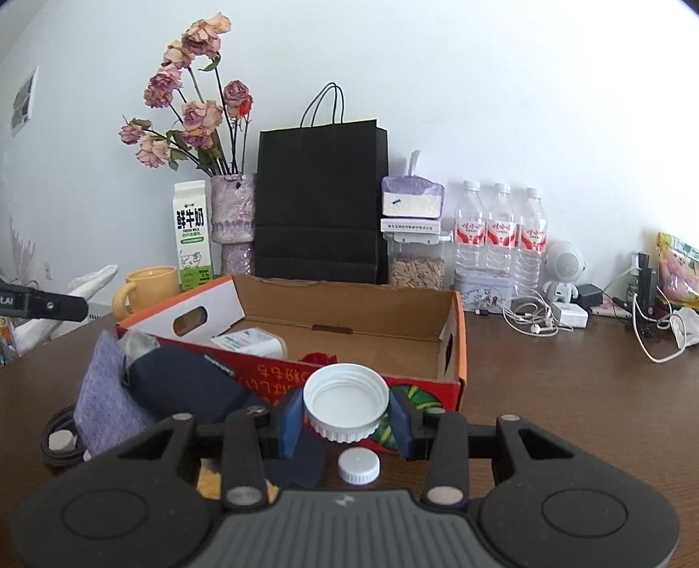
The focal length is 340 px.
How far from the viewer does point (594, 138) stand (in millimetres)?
532

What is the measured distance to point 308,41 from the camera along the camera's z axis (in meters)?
0.65

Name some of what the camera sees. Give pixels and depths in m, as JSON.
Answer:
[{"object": "white packet", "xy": [249, 343], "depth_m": 0.323}, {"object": "smaller white cap", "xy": [358, 465], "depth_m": 0.211}, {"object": "large white lid", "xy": [347, 407], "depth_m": 0.135}]

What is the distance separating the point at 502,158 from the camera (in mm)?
608

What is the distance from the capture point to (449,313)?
0.42 meters

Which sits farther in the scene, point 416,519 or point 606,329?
point 606,329

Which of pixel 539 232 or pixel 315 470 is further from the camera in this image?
pixel 539 232

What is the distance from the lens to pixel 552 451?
6.7cm

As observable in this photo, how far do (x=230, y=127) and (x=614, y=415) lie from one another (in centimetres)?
74.8

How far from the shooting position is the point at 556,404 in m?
0.28

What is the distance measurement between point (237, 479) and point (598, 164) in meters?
0.79

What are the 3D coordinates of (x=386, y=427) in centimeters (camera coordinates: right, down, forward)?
(2.7, 10.2, 22.7)

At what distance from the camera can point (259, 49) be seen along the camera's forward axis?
2.257 feet

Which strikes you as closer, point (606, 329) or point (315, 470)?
point (315, 470)

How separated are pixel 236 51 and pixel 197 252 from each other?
544mm

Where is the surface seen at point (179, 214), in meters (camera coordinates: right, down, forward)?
(-0.354, -0.152, 0.644)

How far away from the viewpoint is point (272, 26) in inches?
26.16

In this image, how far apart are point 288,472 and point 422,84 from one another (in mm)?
714
